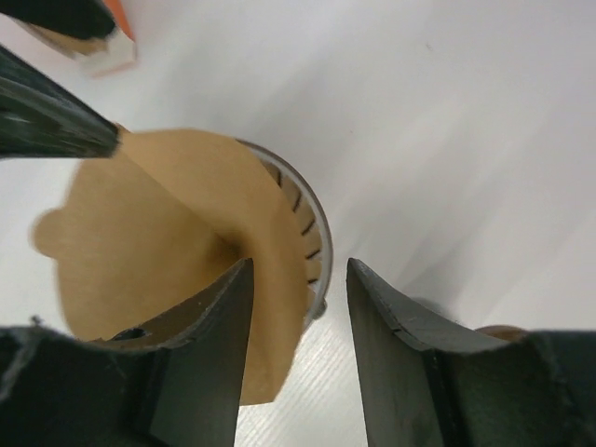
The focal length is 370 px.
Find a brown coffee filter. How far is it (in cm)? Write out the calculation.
Pixel: (125, 218)
Opposite edges: (65, 201), (308, 299)
Size in the image = sqrt((308 - 65)**2 + (299 - 201)**2) = 262 px
Physical size ~ 10.3 cm
Depth = focal length * physical size / size in the image = 370 * 10.3 / 262 = 14.5 cm
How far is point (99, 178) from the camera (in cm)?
14.5
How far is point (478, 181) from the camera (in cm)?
35.1
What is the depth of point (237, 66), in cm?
32.8
